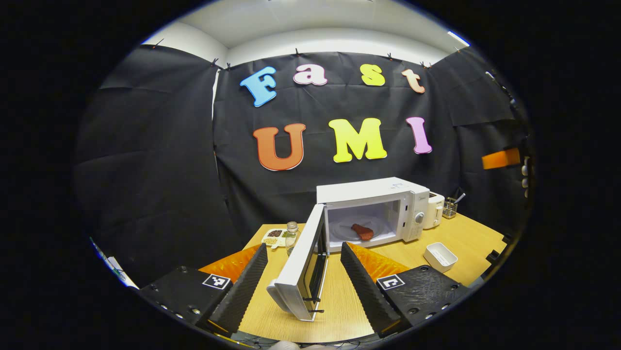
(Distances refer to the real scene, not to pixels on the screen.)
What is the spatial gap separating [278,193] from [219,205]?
1.164ft

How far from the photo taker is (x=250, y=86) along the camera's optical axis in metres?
0.77

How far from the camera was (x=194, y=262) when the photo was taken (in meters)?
0.54

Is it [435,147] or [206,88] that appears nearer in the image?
[206,88]

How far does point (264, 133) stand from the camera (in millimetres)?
814

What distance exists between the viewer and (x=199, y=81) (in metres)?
0.57

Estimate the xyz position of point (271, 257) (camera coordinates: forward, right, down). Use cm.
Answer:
(49.0, -13.7, 33.3)

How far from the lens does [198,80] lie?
556 mm

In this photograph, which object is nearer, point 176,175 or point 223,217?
point 176,175

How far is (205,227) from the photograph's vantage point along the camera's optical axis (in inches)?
25.92

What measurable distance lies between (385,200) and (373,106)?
708 millimetres

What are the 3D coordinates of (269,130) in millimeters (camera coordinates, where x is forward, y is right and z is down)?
(814, -225, -300)

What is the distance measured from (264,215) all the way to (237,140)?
519 millimetres

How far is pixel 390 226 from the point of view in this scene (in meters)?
0.53

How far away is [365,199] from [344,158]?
1.520 feet

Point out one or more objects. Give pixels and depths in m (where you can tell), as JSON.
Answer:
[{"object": "table", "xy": [349, 306]}, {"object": "food", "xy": [363, 231], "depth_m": 0.522}, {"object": "microwave oven", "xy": [371, 207]}]

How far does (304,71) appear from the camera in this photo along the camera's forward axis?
784mm
